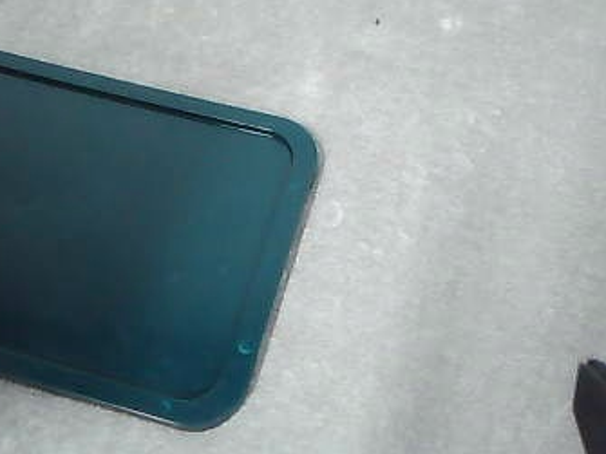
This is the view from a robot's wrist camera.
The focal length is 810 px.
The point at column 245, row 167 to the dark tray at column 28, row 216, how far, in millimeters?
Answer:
109 mm
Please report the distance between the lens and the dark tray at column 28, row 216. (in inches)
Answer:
15.6 in
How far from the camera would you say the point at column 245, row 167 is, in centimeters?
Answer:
41.0 cm
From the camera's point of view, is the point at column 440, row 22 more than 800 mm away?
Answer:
No
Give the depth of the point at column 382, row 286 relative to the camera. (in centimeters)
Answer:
38.7 cm
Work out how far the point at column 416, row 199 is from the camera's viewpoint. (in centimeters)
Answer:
40.8 cm
